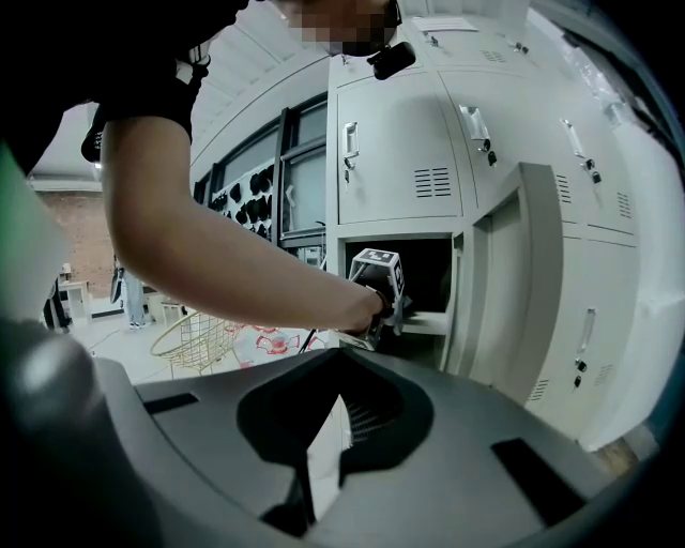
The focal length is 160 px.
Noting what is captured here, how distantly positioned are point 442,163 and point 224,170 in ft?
10.108

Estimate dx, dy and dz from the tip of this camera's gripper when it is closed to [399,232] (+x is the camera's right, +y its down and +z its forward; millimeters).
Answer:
(120, -128, 197)

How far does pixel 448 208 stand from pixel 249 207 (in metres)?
1.837

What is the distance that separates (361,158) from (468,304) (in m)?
0.358

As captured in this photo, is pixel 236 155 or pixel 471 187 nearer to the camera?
pixel 471 187

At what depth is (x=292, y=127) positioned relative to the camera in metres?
1.369

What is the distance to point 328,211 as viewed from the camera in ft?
1.205

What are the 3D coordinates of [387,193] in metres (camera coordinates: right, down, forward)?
(0.094, -0.162, 0.309)

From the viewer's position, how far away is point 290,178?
1365 millimetres

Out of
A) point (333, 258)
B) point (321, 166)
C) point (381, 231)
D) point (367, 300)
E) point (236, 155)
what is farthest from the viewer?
point (236, 155)

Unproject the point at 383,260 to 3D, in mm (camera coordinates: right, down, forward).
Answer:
(64, -16, 247)

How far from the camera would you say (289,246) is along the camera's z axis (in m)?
1.346

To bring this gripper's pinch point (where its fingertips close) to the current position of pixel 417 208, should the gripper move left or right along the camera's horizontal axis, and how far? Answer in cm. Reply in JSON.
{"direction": "right", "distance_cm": 15.4}

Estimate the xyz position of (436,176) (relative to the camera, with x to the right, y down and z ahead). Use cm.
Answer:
(18.4, -18.6, 26.3)

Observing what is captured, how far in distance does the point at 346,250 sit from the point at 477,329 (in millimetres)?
305

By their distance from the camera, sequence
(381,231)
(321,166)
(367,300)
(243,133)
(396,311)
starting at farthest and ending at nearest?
(243,133) → (321,166) → (381,231) → (396,311) → (367,300)

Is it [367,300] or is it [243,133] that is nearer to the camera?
[367,300]

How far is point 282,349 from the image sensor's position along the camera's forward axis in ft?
2.267

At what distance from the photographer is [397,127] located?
281mm

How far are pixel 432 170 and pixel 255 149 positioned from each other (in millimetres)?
2344

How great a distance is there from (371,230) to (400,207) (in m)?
0.076

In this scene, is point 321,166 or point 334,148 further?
point 321,166

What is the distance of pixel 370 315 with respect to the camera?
231mm

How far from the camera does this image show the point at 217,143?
159.6cm

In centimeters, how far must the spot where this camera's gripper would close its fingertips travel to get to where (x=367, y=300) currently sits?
12.4

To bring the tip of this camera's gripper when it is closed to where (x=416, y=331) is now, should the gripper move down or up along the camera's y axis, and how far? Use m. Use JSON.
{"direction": "down", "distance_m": 0.094}

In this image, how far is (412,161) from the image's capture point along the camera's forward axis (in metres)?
0.279
